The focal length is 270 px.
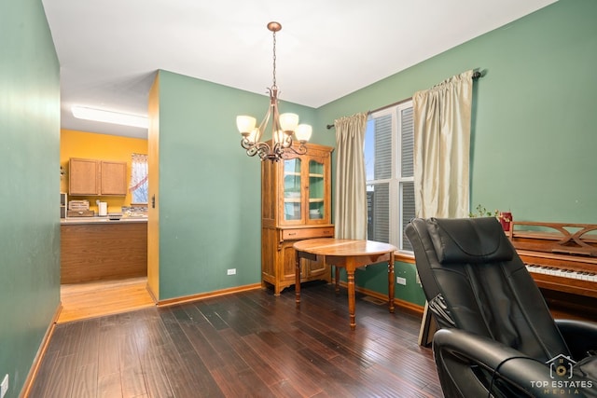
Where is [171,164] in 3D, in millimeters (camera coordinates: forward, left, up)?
(3295, 1526, 414)

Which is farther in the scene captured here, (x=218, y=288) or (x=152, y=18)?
(x=218, y=288)

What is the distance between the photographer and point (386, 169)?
3.55 m

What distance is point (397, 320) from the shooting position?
2811 millimetres

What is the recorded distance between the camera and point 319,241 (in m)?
3.43

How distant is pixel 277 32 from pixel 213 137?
5.21 feet

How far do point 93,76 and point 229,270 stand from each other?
2961mm

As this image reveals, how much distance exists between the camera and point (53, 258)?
2.71 metres

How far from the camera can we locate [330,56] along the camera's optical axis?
2.97m

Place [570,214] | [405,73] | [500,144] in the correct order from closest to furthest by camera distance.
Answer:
[570,214]
[500,144]
[405,73]

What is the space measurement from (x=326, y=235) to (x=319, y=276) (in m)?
0.60

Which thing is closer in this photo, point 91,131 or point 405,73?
point 405,73

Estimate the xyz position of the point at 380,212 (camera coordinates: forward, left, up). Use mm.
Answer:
(3660, -1087, -186)

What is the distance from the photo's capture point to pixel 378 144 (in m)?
3.66

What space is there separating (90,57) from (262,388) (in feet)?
11.8

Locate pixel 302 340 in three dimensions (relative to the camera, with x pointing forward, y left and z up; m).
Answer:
(2.37, -0.04, -1.22)

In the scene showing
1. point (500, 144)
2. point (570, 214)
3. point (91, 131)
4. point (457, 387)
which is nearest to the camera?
point (457, 387)

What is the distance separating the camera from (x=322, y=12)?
7.52ft

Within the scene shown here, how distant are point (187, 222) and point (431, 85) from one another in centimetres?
322

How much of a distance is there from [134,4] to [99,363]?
9.10 ft

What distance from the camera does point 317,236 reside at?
392cm

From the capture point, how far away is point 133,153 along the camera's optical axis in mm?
6293

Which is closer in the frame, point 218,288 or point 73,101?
point 218,288
